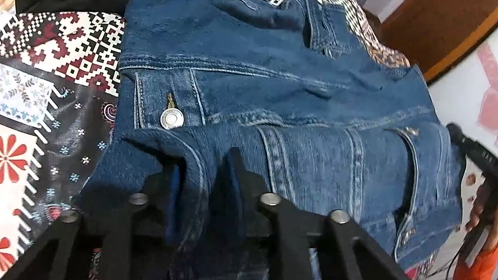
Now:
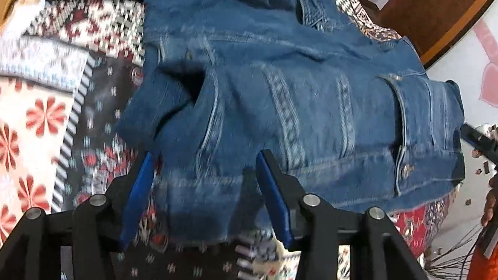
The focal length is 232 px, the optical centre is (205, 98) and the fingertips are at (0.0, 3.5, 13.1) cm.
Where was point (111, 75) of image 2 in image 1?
[79, 109]
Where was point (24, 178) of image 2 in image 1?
out of view
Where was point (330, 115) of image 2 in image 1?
[338, 191]
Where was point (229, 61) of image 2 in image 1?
[222, 106]
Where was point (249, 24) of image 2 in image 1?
[250, 49]
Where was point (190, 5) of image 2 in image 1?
[180, 23]
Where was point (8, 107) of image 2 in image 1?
out of view
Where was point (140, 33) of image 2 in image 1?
[116, 57]
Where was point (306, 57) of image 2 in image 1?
[312, 94]
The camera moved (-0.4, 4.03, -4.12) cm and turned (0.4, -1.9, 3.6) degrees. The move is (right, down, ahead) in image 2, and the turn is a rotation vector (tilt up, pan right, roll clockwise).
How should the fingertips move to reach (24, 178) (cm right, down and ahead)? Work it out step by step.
In image 1: out of view, so can't triangulate
Depth by eye ≈ 14.0 cm
Right of the camera ≈ -15.1 cm
Down from the camera ≈ 6.6 cm
From the fingertips = (right, down, depth) - fingertips = (-15.1, 6.6, 14.0) - (0.0, 3.5, 13.1) = (-15.1, 3.1, 0.9) cm
Between the fingers? no
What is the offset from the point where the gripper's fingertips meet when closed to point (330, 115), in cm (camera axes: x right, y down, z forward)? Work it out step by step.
In image 1: (338, 191)
Lens distortion: too large to triangulate
Depth by eye ≈ 15.5 cm
Right of the camera ≈ 9.4 cm
Down from the camera ≈ 1.3 cm
From the fingertips = (right, down, depth) - fingertips = (9.4, 1.3, 15.5) - (0.0, 3.5, 13.1) = (9.4, -2.2, 2.4) cm
Between the fingers? no
